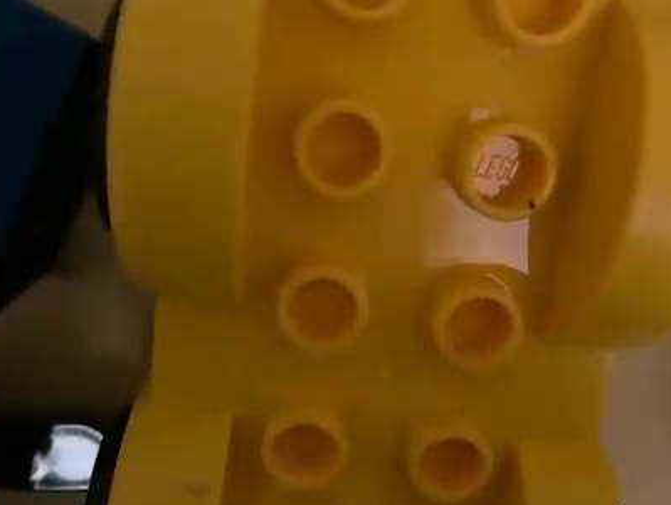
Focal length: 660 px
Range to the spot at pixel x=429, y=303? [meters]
It's about 0.066 m away.
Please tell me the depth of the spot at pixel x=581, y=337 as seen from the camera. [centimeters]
6.4 cm, roughly.
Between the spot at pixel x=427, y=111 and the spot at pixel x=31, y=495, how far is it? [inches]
Estimated: 3.3 in.
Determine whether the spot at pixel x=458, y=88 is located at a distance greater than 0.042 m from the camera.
yes
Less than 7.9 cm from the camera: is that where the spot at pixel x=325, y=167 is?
yes
